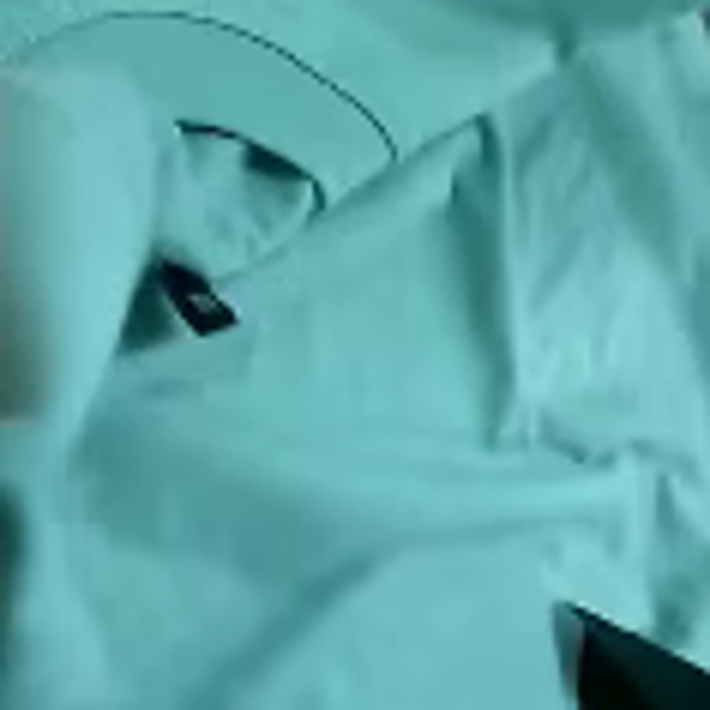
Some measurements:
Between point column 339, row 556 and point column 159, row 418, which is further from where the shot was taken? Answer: The more distant is point column 339, row 556.
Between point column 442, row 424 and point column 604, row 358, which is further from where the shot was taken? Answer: The more distant is point column 604, row 358.
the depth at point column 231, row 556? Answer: Roughly 34.5 cm from the viewpoint.
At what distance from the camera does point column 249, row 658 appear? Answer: Estimated at 35.2 cm.
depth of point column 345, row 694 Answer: Approximately 38.5 cm.
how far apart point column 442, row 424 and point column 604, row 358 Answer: I'd say 9.7 cm.
